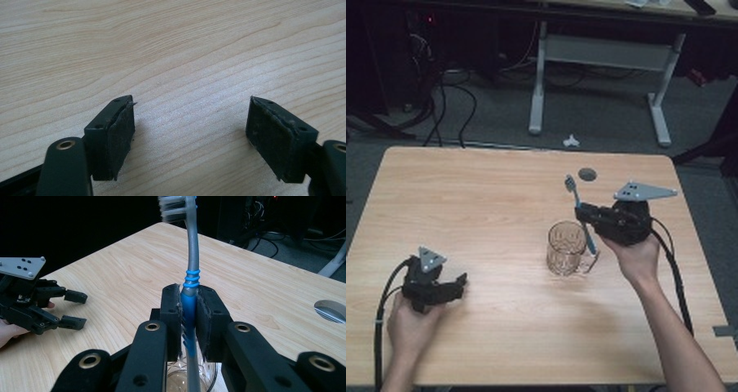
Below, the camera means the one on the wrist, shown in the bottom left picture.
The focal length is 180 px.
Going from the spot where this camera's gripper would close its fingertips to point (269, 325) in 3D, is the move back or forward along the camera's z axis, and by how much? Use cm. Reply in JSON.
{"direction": "forward", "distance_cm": 17.0}

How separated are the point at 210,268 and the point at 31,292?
0.34 meters

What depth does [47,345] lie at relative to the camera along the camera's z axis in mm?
305

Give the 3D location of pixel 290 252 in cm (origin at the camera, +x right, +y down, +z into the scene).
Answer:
(100.6, -35.2, 150.9)

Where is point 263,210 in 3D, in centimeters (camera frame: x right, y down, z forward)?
(79.7, -72.9, 155.2)

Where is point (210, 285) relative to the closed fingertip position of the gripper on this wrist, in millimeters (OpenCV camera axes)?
(70, -24, 254)

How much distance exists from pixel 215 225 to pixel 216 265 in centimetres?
114.5

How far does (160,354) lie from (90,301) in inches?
14.15

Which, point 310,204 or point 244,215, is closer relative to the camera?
point 310,204

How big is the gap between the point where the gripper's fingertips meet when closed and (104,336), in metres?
0.24

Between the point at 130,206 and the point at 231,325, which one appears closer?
the point at 231,325

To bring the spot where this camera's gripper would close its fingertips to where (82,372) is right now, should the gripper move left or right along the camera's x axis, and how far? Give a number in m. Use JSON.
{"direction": "left", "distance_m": 0.036}

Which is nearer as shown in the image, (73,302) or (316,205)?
(73,302)

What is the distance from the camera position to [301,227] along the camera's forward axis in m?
1.26

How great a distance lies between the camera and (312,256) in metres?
1.44

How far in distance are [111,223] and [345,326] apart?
85.7cm

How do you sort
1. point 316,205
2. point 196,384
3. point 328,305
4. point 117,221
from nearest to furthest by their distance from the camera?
point 196,384 → point 328,305 → point 117,221 → point 316,205

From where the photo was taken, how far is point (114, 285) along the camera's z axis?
0.40 meters

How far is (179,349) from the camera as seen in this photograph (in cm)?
8.1

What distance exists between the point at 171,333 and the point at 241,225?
1.65m

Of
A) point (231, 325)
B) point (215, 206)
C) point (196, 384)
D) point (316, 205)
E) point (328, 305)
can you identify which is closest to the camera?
point (231, 325)

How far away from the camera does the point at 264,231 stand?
1.71m

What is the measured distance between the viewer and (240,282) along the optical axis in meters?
0.36

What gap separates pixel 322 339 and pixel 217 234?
4.514 ft

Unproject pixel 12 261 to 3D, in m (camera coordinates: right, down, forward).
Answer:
(-0.227, -0.045, 0.249)

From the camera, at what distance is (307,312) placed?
292 millimetres

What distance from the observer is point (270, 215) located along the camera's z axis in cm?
162.4
